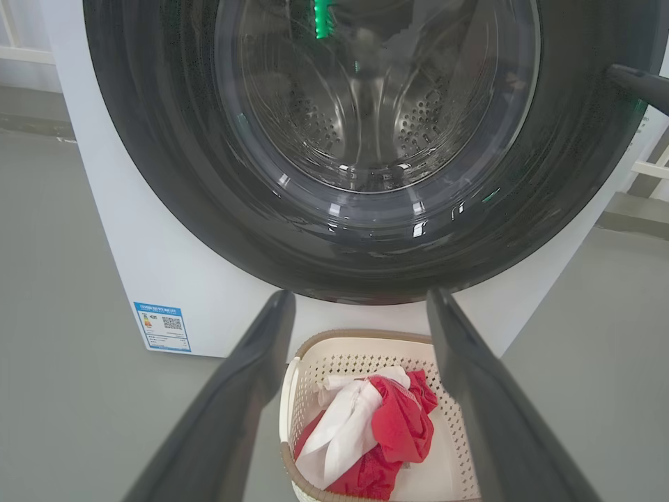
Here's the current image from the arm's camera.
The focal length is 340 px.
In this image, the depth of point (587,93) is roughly 26.8 centimetres.
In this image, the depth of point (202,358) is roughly 59.8 centimetres.
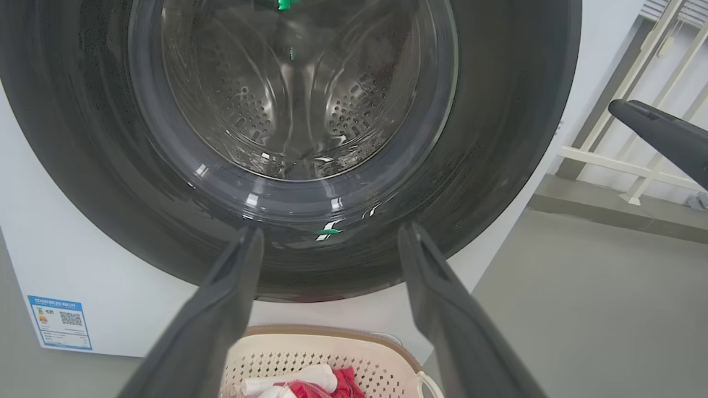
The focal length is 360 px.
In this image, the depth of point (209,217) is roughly 37.4 centimetres.
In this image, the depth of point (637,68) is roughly 122.9 centimetres.
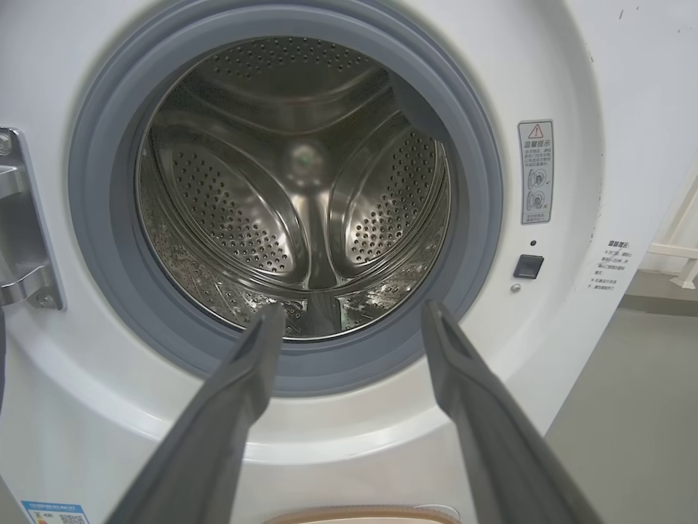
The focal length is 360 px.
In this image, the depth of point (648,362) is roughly 100.3 centimetres.
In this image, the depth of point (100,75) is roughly 21.5 centimetres.
